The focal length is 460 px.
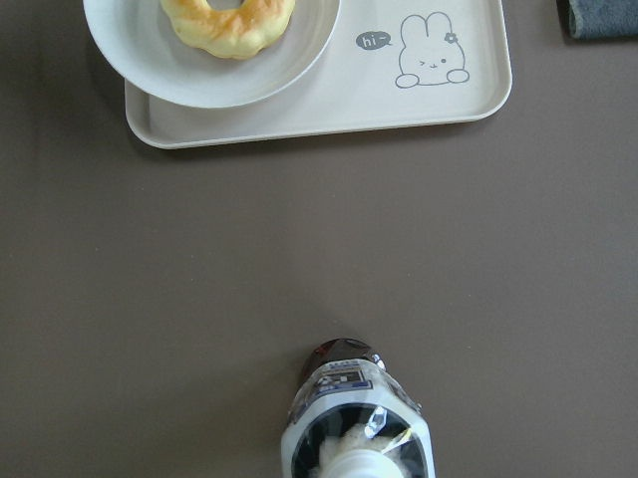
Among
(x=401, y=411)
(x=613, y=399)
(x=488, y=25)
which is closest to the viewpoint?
(x=401, y=411)

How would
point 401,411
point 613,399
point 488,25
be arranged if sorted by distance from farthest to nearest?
point 488,25 > point 613,399 > point 401,411

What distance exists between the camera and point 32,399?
13.97 inches

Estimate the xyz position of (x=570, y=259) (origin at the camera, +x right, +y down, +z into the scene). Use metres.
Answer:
(0.194, 0.017, 0.356)

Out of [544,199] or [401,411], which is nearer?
[401,411]

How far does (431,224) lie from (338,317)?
0.337 ft

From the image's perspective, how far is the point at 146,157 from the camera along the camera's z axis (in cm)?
37.5

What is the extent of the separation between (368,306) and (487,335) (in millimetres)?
93

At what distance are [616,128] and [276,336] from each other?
0.316 metres

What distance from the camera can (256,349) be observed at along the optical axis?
0.355m

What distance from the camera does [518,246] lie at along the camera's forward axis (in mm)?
358

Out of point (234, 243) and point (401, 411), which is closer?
point (401, 411)

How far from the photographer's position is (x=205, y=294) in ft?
1.184

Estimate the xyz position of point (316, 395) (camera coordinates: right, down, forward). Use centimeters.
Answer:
(-0.2, 6.7, 19.4)

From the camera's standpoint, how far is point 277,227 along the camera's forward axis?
36.5cm

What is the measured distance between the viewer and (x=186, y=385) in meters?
0.353

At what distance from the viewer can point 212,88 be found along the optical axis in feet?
1.213

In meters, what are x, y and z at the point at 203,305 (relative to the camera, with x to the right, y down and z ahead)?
(-0.091, 0.053, 0.360)

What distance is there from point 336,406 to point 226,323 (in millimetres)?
191

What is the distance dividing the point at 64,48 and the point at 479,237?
14.87 inches

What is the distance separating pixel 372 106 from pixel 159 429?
302mm

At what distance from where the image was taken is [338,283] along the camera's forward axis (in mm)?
359
